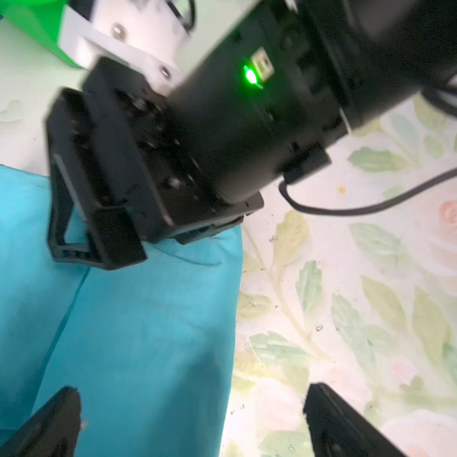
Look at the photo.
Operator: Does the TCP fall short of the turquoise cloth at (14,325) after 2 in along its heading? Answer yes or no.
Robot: Yes.
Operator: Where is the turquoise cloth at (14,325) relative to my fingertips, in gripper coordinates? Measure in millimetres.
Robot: left by 119, then down by 39, then forward by 66
